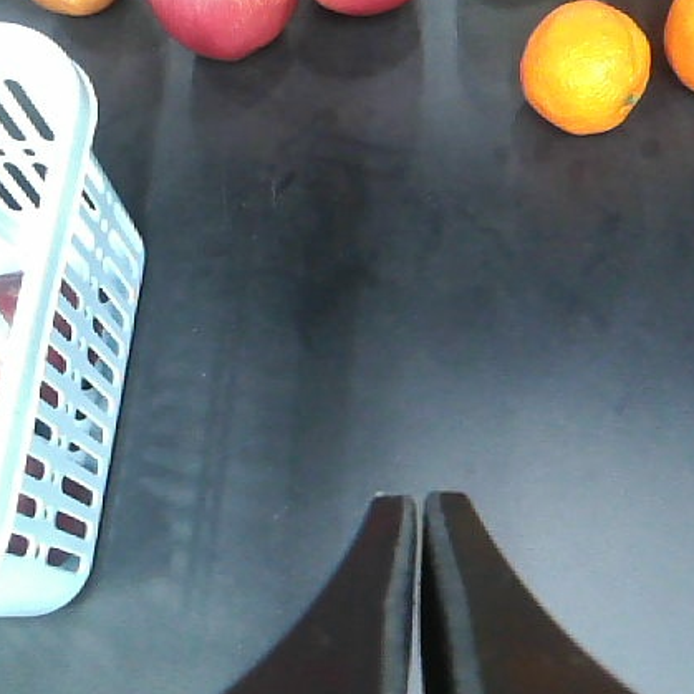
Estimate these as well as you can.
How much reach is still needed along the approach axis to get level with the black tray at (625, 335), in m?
Roughly 0.329 m
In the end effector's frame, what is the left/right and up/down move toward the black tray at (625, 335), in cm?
Right 11.9 cm / down 8.6 cm
